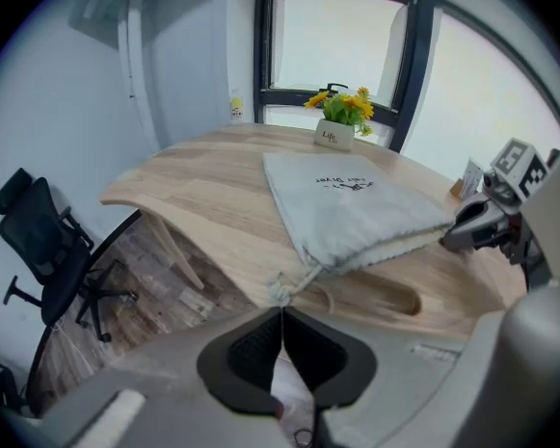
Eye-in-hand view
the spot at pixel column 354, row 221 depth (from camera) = 0.155 m
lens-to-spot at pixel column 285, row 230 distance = 0.161 m
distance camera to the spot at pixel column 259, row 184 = 0.230 m
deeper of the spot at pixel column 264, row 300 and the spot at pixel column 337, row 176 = The spot at pixel column 337, row 176
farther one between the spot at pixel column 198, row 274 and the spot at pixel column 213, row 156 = The spot at pixel column 198, row 274
